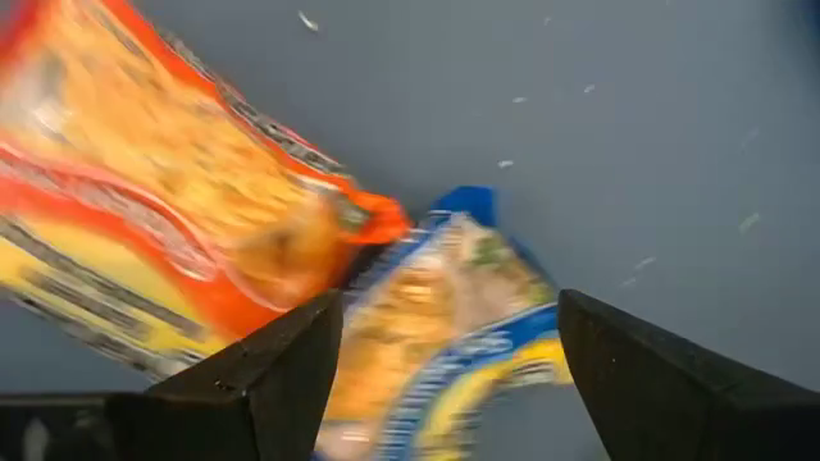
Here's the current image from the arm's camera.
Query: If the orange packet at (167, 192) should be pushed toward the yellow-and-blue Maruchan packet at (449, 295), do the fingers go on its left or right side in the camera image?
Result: left
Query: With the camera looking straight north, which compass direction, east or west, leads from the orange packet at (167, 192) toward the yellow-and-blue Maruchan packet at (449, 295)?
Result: east
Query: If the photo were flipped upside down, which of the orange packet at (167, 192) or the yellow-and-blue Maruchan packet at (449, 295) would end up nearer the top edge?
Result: the yellow-and-blue Maruchan packet
